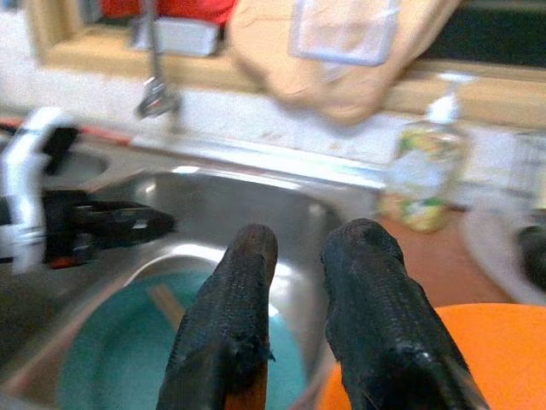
Query: Could you check which is nearer to the camera, the spot at <134, 336> or the spot at <404, 69>?
Result: spot at <134, 336>
Query: Depth estimate for the spot at <380, 109>, please. Report lengths in m. Leave out the unit.
Result: 0.509
Query: Estimate the camera's range to the spot at <103, 206>. Report lengths in m. Leave out the unit.
Result: 0.276
Query: how about the spot at <56, 141>, is it farther than 0.64 meters from the camera
Result: No
Query: Tell me the distance from the camera to the spot at <182, 280>. Report lengths in m. Leave out the unit.
Result: 0.432
Query: Please tell me the depth of the spot at <421, 26> as seen from the camera. Report lengths in m. Leave out the unit.
Result: 0.445
